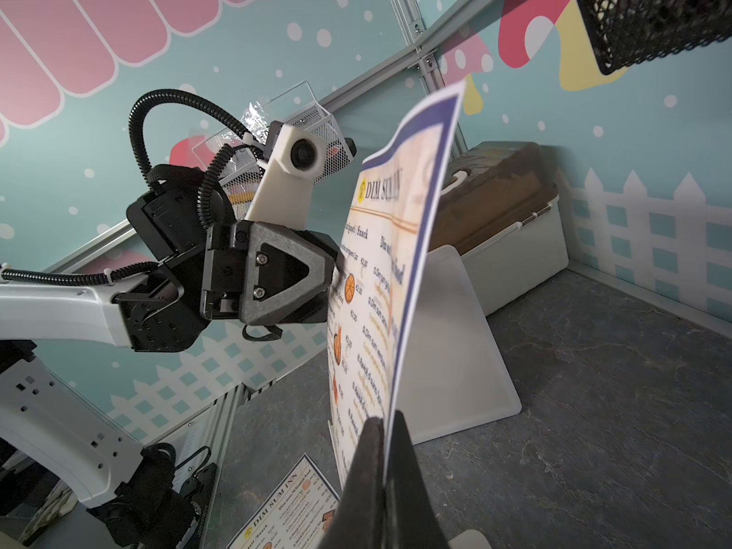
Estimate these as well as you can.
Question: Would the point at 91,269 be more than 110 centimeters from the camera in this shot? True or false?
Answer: False.

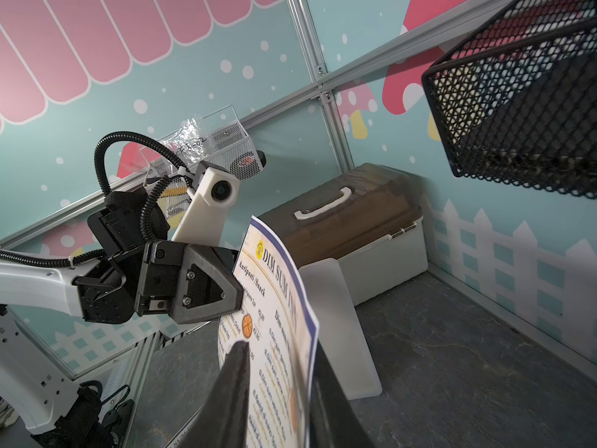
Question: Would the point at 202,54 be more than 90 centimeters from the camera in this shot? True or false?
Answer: False.

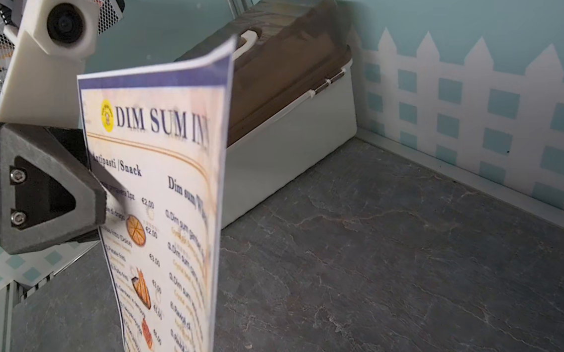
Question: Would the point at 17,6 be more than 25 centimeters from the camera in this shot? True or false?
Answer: False.

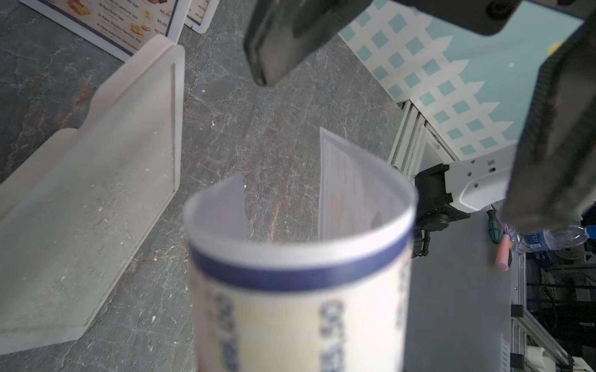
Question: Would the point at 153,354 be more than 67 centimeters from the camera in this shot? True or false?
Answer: False.

